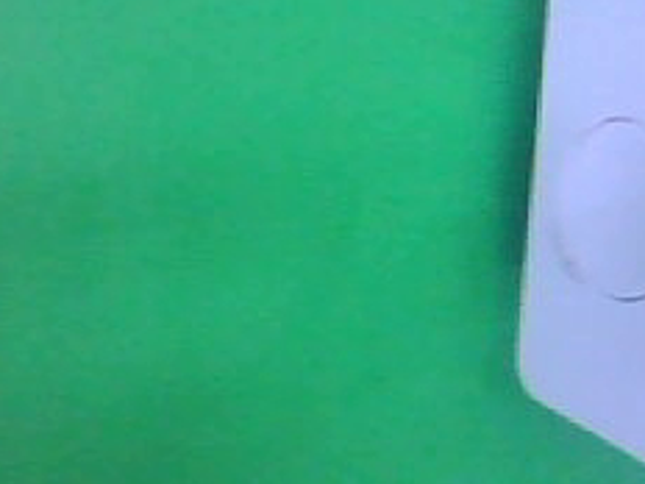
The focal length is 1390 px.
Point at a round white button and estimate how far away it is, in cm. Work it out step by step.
Pixel: (624, 210)
Opposite edges: (597, 129), (631, 301)
Apparent size = sqrt((631 - 597)**2 + (301 - 129)**2) = 175 px
Actual size ~ 3.2 cm
Depth = focal length * actual size / apparent size = 1390 * 3.2 / 175 = 25.4 cm
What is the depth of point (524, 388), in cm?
31.0
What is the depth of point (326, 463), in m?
0.293
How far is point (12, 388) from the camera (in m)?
0.256
